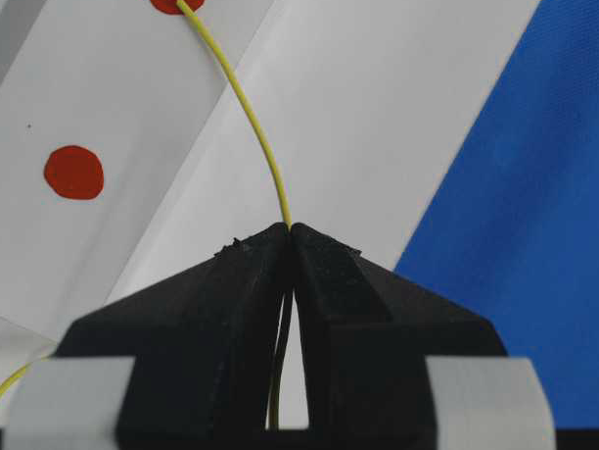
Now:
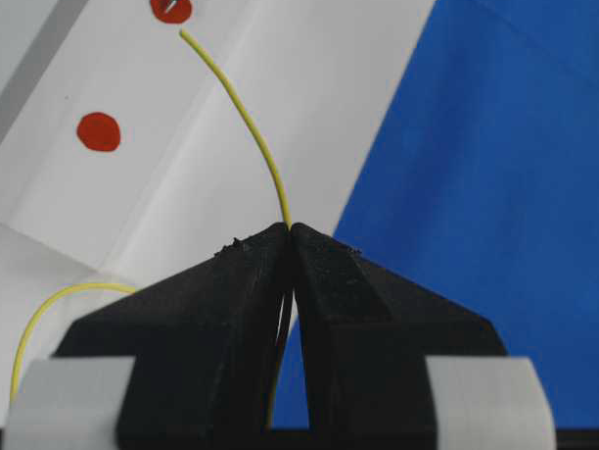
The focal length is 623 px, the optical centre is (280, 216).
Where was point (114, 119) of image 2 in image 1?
[94, 154]
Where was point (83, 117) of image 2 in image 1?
[53, 152]
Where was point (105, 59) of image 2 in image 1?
[81, 69]
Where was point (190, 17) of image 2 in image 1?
[203, 3]
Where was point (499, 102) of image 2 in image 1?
out of view
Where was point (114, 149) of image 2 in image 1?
[95, 195]
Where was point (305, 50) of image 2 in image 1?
[372, 31]
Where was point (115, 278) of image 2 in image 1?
hidden
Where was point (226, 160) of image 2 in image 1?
[253, 186]
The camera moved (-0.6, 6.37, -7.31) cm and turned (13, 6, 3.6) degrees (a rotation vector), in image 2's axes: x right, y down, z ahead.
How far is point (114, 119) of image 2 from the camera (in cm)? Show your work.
Same point in image 1: (94, 154)
Lens distortion: small
With the camera's turn undone = (94, 154) rotated by (-13, -6, -3.6) degrees = (20, 311)
Shift in y = 311 − 119 = 192 px
Pixels from centre = 311 − 216 = 95 px
Depth = (focal length × move down − pixels from centre × move ahead) ÷ shift = (623 × 6.37 − 95 × (-7.31)) ÷ 192 = (3968.51 − (-694.45)) ÷ 192 = 4662.96 ÷ 192 = 24.3 cm
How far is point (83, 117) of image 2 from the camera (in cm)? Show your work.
Same point in image 1: (53, 152)
Lens distortion: small
With the camera's turn undone = (53, 152) rotated by (-13, -6, -3.6) degrees = (-25, 312)
Shift in y = 312 − 117 = 195 px
Pixels from centre = 312 − 216 = 96 px
Depth = (focal length × move down − pixels from centre × move ahead) ÷ shift = (623 × 6.37 − 96 × (-7.31)) ÷ 195 = (3968.51 − (-701.76)) ÷ 195 = 4670.27 ÷ 195 = 24.0 cm
